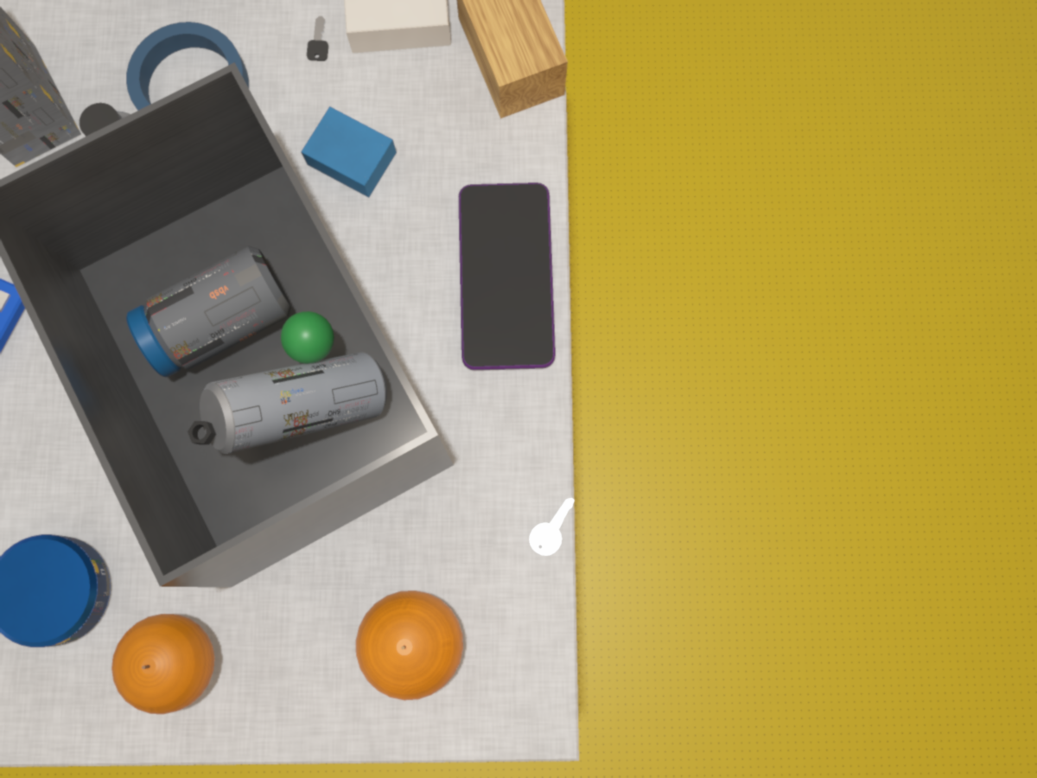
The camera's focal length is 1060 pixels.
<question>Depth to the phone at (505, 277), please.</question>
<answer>Close to 87.6 cm.</answer>
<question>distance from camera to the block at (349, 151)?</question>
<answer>Roughly 87.6 cm from the viewpoint.</answer>
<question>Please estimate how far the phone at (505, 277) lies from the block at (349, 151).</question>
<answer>16.6 cm or so.</answer>
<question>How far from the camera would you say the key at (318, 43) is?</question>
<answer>Maybe 92.1 cm.</answer>
